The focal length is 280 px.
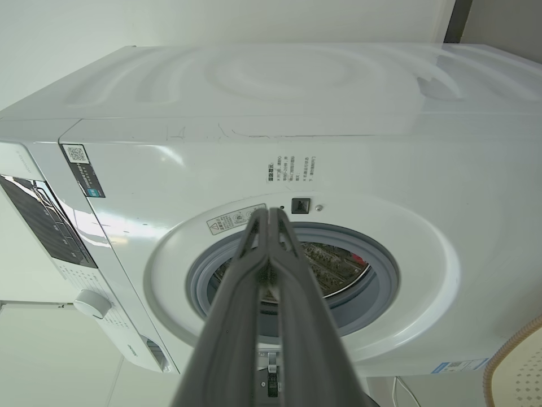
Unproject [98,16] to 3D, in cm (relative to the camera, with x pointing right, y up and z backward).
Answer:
(-42.0, 45.5, -64.9)

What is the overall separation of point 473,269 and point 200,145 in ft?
1.320

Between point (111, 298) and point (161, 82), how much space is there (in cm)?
34.9

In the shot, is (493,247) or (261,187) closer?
(261,187)

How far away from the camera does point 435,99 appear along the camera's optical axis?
0.340 m

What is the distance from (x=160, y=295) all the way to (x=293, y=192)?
0.292 meters

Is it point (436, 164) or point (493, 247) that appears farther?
point (493, 247)

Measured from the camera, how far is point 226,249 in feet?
1.262

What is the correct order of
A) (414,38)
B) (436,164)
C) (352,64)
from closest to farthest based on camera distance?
(436,164) < (352,64) < (414,38)

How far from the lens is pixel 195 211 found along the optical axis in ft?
1.033

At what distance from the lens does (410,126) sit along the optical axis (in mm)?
274

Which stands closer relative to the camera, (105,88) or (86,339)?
(105,88)

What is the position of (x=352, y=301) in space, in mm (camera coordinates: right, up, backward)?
(161, -196, -564)

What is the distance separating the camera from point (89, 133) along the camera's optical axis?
0.267 metres

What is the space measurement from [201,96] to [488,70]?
47.7 centimetres

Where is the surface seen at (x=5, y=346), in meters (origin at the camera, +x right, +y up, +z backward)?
(-1.266, -0.682, -1.250)

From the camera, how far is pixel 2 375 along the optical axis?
1.147 m

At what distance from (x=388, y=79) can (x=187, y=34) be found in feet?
1.808

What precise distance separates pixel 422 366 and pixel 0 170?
81.0cm

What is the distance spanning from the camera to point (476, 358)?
1.985ft

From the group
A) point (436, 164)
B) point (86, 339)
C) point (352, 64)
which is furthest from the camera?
point (86, 339)

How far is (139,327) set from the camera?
50.3 cm

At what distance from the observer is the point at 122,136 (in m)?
0.264
